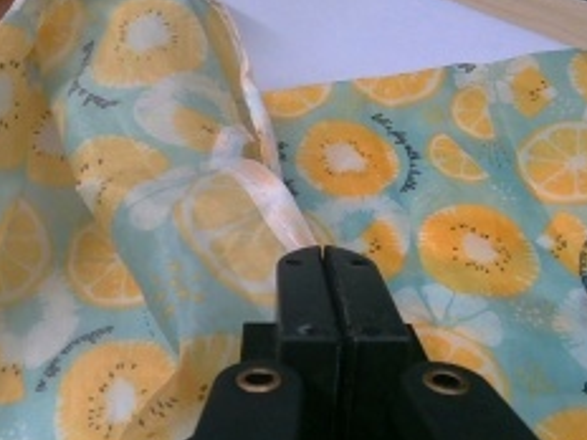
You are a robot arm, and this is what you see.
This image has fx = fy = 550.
**Question:** What's the straight distance from point <282, 94> over to the fruit-print cloth bag at <550, 228> in inches?
**Answer:** about 5.6 inches

**Question:** Tell me the distance from the viewpoint to the fruit-print cloth bag at <550, 228>. (Unit: inches)
**Answer:** about 9.3 inches

**Question:** Which is at a greater distance from the camera, point <49, 16> or point <282, 94>?
**Answer:** point <282, 94>

**Question:** Could you work out the distance between point <49, 16> and point <94, 231> in inches?
**Answer:** about 3.4 inches

**Question:** Checking: how far is point <271, 413> from my camera right now in inches?
**Answer:** about 2.5 inches

**Question:** How far back from the lens is point <580, 223> in inches?
**Answer:** about 9.2 inches

**Question:** For the log: distance between point <489, 216> and point <327, 223> in inches?
**Answer:** about 2.7 inches

